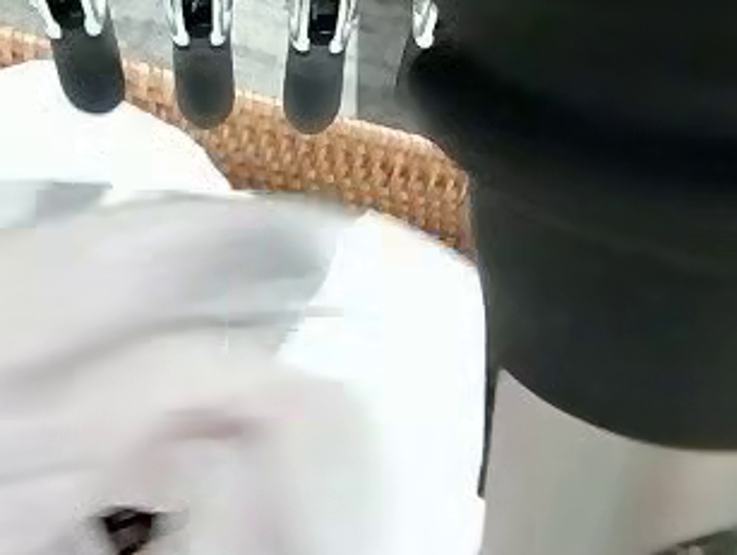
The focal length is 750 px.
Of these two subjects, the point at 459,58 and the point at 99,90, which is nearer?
the point at 459,58

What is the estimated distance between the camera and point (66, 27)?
150mm

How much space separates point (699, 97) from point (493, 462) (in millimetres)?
44

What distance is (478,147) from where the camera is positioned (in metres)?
0.06

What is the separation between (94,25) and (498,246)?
120mm

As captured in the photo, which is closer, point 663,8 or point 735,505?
point 663,8

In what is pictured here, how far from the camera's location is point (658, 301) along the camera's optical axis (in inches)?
2.43

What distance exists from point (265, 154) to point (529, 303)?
9.85 inches

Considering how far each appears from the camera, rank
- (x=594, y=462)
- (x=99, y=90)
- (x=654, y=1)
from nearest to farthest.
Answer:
1. (x=654, y=1)
2. (x=594, y=462)
3. (x=99, y=90)

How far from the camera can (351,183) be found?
31.8cm

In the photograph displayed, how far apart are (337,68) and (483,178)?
0.11m

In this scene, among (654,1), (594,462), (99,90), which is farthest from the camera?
(99,90)

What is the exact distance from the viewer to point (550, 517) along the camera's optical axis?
0.259 ft

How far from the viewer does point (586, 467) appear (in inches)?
2.90

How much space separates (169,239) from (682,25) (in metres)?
0.16

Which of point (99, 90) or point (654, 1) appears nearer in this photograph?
point (654, 1)

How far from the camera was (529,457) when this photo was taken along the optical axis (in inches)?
3.04

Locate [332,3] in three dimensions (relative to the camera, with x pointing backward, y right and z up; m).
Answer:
(-0.158, -0.008, 0.056)

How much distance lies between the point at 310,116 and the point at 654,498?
0.390ft

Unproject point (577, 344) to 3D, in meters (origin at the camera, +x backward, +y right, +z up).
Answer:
(-0.066, 0.017, -0.006)

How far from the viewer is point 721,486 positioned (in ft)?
0.24

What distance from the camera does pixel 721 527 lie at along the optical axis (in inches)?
3.03

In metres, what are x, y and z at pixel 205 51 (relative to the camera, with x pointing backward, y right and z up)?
(-0.165, -0.036, 0.050)
